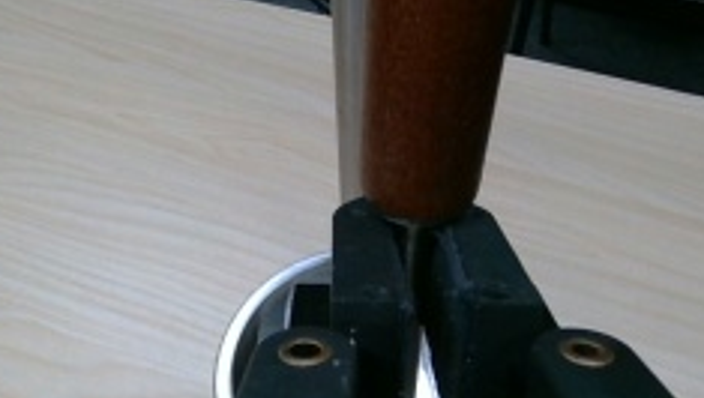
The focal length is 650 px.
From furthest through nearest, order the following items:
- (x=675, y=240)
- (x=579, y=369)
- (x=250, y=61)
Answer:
1. (x=250, y=61)
2. (x=675, y=240)
3. (x=579, y=369)

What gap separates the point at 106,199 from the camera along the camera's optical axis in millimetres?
405

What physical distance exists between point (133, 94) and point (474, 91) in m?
0.436

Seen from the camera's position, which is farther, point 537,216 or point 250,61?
point 250,61

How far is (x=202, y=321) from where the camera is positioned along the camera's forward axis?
0.342 m

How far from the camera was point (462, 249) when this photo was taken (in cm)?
8.6

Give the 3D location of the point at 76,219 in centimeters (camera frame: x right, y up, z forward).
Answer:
(-16.7, -1.3, 39.4)

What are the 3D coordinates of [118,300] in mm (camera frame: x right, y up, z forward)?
(-127, -56, 352)

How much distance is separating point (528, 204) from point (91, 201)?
268 mm

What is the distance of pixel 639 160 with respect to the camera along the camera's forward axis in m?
0.418

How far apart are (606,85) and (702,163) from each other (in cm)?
9.1

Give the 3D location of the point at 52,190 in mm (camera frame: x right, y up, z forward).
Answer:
(-190, 6, 411)

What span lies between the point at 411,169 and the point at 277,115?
375 mm

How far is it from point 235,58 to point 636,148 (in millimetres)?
297

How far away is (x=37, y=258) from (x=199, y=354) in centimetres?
12.1

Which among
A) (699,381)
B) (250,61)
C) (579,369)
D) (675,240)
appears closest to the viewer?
(579,369)

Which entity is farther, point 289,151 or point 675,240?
point 289,151

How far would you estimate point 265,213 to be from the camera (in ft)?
1.290

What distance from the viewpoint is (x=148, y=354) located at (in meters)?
0.329

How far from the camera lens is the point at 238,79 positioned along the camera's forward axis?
48.5cm

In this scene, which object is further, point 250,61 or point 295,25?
point 295,25

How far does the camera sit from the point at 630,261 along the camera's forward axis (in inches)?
14.28

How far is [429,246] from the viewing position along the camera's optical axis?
9.5cm
